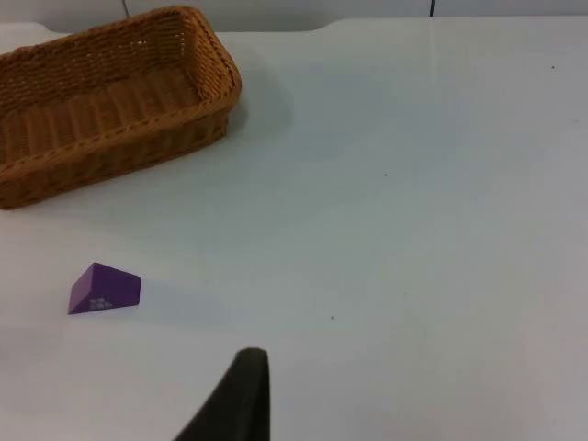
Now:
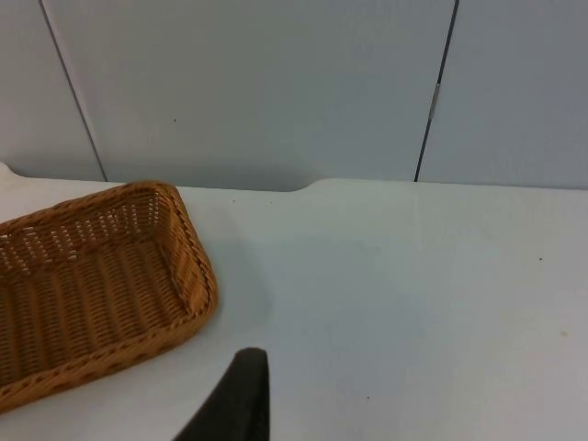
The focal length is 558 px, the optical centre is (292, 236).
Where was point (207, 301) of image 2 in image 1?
[231, 86]
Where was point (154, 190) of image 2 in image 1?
[180, 13]
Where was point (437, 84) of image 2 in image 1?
out of view
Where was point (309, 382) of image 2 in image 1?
[329, 165]
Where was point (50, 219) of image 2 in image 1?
[85, 40]
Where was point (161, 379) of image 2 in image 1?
[192, 168]
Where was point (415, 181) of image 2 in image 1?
[431, 16]
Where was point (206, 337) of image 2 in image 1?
[232, 138]
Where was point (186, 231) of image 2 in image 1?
[211, 40]
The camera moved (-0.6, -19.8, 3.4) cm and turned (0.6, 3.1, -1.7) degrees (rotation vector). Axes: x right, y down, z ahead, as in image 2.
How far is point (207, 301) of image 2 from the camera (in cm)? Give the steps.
Match in image 1: (231, 86)
Lens distortion: small
Corrected for the turn = (231, 86) rotated by (-0.6, -3.1, 1.7) degrees = (205, 89)
Parallax in y = 89 - 301 = -212 px
Pixels from centre = 89 - 236 = -147 px
Depth = (focal length × move down - pixels from centre × move ahead) / parallax = (558 × (-19.8) - (-147) × 3.4) / (-212) = (-11048.4 - (-499.8)) / (-212) = -10548.6 / (-212) = 49.8 cm
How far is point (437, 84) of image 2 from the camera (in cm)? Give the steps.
Match in image 1: out of view, so can't triangulate
Depth ≈ 58.1 cm
